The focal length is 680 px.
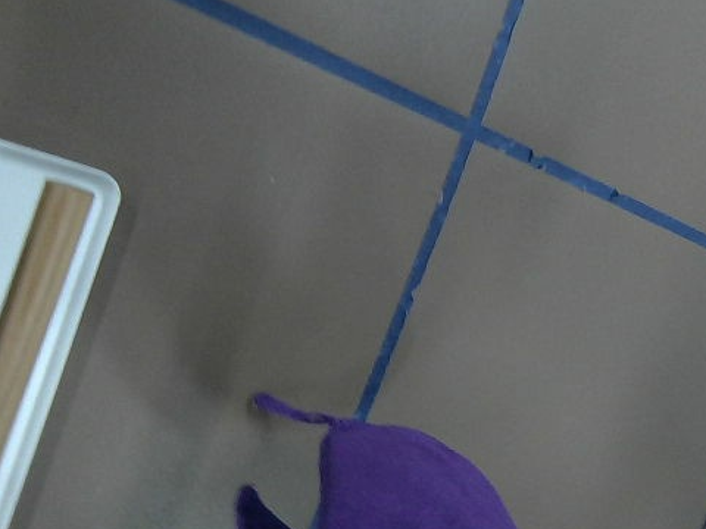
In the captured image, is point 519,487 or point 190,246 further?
point 519,487

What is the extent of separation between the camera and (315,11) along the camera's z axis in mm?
353

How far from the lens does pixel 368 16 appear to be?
0.365 m

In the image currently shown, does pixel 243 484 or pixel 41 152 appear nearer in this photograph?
pixel 41 152

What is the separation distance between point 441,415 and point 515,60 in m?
0.229

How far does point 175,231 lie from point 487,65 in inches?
7.96

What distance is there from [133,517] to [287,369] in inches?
4.47

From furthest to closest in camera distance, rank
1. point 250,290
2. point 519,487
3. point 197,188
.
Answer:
point 519,487 > point 250,290 > point 197,188

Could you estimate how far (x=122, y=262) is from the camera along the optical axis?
1.123 ft

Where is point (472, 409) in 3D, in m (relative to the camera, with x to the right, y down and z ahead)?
(0.081, 0.098, 0.457)

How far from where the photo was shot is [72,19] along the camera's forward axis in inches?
12.23

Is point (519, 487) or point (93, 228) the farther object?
point (519, 487)

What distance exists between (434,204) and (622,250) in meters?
0.165

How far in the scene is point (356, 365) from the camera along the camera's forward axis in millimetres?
411

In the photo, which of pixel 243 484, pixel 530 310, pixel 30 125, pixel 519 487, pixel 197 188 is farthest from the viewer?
pixel 519 487

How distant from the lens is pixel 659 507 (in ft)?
1.875

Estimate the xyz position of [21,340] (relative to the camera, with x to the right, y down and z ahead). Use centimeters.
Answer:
(-11.0, 2.5, 23.4)

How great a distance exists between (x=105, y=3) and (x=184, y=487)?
24.9cm

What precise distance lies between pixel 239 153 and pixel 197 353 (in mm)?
108

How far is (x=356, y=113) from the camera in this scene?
374mm

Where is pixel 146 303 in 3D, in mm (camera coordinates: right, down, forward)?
(-104, 20, 352)

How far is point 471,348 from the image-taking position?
1.458 feet

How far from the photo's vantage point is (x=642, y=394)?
52.7 centimetres
